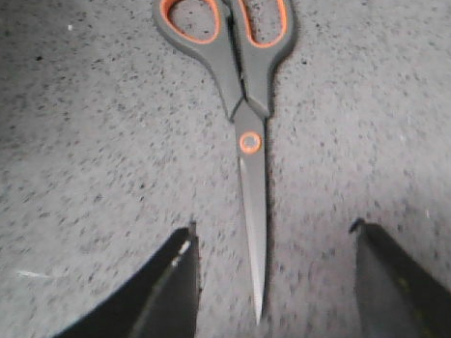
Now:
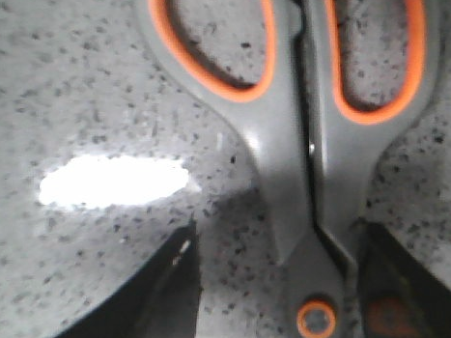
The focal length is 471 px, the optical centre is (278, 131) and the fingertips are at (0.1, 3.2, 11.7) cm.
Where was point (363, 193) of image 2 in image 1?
[267, 81]
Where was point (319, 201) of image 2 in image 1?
[245, 85]
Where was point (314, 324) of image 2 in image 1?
[249, 144]
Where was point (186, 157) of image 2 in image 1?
[178, 82]
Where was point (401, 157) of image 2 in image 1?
[287, 72]
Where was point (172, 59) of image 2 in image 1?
[171, 30]
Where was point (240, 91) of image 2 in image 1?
[203, 40]
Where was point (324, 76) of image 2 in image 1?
[242, 32]
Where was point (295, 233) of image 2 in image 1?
[235, 97]
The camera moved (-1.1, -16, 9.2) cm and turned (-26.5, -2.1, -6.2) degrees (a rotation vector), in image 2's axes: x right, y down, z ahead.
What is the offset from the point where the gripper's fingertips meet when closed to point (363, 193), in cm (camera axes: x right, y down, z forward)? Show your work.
Same point in image 1: (267, 81)
Lens distortion: small
Without the rotation = (267, 81) rotated by (26.5, 2.1, 6.2) degrees = (304, -169)
Disparity in y = -169 - 193 = -362 px
Pixels from centre = -169 - 131 = -300 px
Depth = (focal length * move down - pixels from centre * move ahead) / disparity = (471 * (-16) - (-300) * 9.2) / (-362) = (-7536 - (-2760)) / (-362) = -4776 / (-362) = 13.2 cm
Right of the camera = (x - centre x) * depth / focal length = (363 - 278) * 13.2 / 471 = 2.4 cm
Down from the camera = (y - centre y) * depth / focal length = (193 - 131) * 13.2 / 471 = 1.7 cm
From the fingertips = (right, down, depth) - fingertips = (2.4, 1.7, 13.2) - (0.1, 3.2, 11.7) = (2.3, -1.5, 1.5) cm
Between the fingers? no
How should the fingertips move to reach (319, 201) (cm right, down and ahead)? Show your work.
Same point in image 1: (245, 85)
Lens distortion: small
Without the rotation = (245, 85) rotated by (26.5, 2.1, 6.2) degrees = (278, -167)
Disparity in y = -167 - 201 = -368 px
Pixels from centre = -167 - 131 = -298 px
Depth = (focal length * move down - pixels from centre * move ahead) / disparity = (471 * (-16) - (-298) * 9.2) / (-368) = (-7536 - (-2741.6)) / (-368) = -4794.4 / (-368) = 13.0 cm
Right of the camera = (x - centre x) * depth / focal length = (319 - 278) * 13.0 / 471 = 1.1 cm
Down from the camera = (y - centre y) * depth / focal length = (201 - 131) * 13.0 / 471 = 1.9 cm
From the fingertips = (right, down, depth) - fingertips = (1.1, 1.9, 13.0) - (0.1, 3.2, 11.7) = (1.0, -1.3, 1.3) cm
Between the fingers? no
